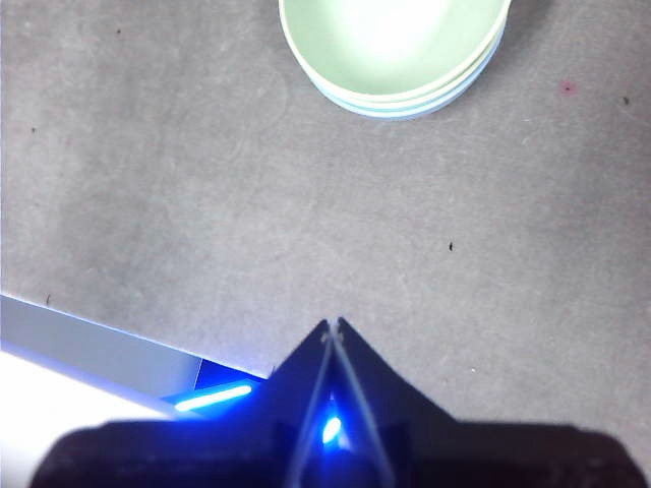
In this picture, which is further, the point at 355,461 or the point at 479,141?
the point at 479,141

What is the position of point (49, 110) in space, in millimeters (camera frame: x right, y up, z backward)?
(-261, 122, -424)

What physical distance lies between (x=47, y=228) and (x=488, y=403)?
39.6cm

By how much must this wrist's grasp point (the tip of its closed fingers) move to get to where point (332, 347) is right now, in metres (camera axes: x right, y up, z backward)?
(0.000, 0.000, 0.022)

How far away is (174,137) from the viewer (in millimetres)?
389

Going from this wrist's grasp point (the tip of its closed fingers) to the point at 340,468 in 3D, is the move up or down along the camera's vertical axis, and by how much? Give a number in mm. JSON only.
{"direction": "down", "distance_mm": 30}

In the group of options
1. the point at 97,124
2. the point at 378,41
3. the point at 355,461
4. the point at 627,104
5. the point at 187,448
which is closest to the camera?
the point at 187,448

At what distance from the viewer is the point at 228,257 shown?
370mm

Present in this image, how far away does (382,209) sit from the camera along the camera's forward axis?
1.125 ft

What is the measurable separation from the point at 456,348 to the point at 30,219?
38.8 centimetres

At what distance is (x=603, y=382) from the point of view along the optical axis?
0.299m

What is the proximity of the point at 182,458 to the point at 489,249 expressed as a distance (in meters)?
0.298

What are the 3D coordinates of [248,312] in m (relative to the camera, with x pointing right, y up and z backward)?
(-0.067, -0.056, -0.363)

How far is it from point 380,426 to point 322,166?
295mm

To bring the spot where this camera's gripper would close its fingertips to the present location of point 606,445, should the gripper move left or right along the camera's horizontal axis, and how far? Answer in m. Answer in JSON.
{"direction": "right", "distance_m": 0.033}

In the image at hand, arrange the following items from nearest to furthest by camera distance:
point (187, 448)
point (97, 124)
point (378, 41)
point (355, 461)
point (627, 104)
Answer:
1. point (187, 448)
2. point (355, 461)
3. point (627, 104)
4. point (378, 41)
5. point (97, 124)

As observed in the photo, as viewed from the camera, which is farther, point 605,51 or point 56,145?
point 56,145

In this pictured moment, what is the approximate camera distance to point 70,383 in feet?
1.272

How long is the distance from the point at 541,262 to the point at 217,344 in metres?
0.250

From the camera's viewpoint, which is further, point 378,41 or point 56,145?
point 56,145

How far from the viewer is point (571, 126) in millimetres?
314

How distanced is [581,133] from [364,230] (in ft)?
0.529

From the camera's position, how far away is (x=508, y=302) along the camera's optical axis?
1.038 ft

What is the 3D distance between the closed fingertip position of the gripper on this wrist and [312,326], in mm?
220

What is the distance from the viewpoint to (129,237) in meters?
0.393

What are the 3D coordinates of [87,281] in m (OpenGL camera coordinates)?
(-0.213, -0.034, -0.400)

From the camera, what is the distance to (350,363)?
0.101m
